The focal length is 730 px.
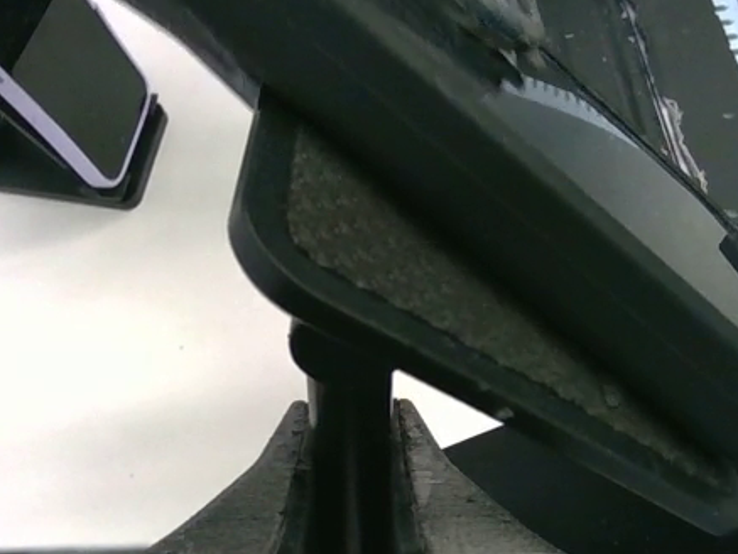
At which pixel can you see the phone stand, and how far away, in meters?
[434, 284], 0.077 meters

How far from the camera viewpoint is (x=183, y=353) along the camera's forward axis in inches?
15.09

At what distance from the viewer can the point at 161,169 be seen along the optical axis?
429mm

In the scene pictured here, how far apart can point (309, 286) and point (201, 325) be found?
0.336m

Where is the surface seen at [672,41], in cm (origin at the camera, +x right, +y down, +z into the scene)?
(18.1, -13.9, 44.3)

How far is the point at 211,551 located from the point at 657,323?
0.189ft

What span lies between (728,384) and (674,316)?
1.5cm

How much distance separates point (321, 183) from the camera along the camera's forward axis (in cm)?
7.4

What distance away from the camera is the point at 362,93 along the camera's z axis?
0.244 ft

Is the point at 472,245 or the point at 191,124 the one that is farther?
the point at 191,124

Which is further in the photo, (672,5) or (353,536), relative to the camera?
(672,5)

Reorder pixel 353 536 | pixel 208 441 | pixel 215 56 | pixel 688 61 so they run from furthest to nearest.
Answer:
pixel 688 61, pixel 208 441, pixel 353 536, pixel 215 56

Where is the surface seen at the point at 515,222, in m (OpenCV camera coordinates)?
(0.016, -0.006, 0.080)

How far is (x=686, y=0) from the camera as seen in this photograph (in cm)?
45.5

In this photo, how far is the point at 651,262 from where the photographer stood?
0.282 ft

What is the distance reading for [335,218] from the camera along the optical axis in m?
0.073

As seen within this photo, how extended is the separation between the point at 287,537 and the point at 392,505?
0.078 feet

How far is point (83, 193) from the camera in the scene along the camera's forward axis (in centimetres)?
41.2
